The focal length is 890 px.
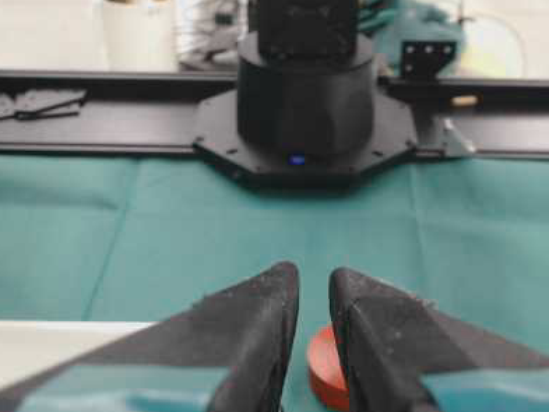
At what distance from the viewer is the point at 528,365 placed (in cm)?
10.0

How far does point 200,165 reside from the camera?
31.87 inches

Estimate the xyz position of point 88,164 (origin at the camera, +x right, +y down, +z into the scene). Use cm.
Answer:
(-16.7, -3.8, 80.6)

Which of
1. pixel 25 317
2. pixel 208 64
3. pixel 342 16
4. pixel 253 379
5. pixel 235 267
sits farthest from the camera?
pixel 208 64

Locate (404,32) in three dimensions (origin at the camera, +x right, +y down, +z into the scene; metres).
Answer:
(0.141, -0.188, 0.972)

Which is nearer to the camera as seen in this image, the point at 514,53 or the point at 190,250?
the point at 190,250

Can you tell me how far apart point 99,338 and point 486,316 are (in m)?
0.266

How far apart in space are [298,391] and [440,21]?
58.2 centimetres

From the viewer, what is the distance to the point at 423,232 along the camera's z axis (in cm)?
71.1

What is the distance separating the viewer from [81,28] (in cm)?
275.3

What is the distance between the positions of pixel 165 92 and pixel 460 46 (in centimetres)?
34.1

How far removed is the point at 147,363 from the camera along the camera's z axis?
4.06 inches

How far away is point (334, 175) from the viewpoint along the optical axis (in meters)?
0.762

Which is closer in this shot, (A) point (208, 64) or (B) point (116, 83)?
(B) point (116, 83)

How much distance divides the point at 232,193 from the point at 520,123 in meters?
0.315

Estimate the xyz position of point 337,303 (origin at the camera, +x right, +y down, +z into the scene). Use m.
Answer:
(0.011, 0.017, 0.153)

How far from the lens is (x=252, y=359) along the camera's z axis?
11.2 centimetres

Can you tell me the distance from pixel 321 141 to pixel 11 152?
0.947 ft

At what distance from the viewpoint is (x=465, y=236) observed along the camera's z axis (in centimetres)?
70.8

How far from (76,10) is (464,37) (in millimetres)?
2112

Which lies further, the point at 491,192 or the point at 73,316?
the point at 491,192

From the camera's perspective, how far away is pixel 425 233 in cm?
70.9

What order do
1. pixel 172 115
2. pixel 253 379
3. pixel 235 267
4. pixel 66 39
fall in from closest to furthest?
pixel 253 379 → pixel 235 267 → pixel 172 115 → pixel 66 39
